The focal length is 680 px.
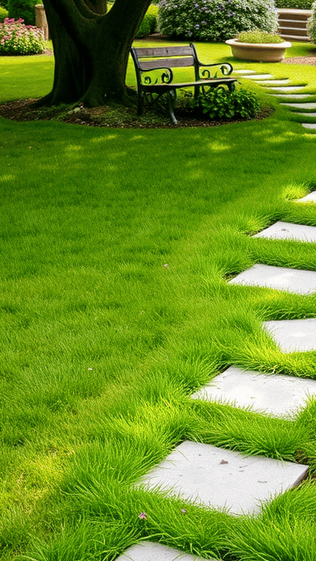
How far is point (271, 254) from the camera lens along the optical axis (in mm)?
4360

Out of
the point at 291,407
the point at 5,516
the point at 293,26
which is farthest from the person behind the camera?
the point at 293,26

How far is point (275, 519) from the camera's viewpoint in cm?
213

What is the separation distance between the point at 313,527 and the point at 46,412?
3.92ft

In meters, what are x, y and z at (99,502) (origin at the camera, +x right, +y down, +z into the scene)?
(-0.19, 0.71, 2.25)

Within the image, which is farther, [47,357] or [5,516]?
[47,357]

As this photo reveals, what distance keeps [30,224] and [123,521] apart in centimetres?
340

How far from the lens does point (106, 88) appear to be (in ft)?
30.7

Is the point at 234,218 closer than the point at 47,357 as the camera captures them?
No

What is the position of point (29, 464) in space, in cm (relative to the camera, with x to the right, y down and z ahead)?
(-46, 65, 250)

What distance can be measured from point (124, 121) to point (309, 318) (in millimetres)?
5982

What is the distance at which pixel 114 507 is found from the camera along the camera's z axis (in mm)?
2221

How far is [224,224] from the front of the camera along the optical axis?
4963 mm

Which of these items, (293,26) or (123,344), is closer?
(123,344)

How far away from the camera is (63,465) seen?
97.5 inches

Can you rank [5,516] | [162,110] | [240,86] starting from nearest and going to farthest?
[5,516]
[162,110]
[240,86]

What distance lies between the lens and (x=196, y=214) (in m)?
5.34

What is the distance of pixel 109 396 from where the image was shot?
2.91m

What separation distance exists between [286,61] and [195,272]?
13.4 meters

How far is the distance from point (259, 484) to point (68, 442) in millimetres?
739

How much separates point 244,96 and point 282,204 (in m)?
4.48

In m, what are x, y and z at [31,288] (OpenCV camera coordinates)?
(-0.75, 0.05, 4.09)

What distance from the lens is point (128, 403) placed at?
2.80 metres
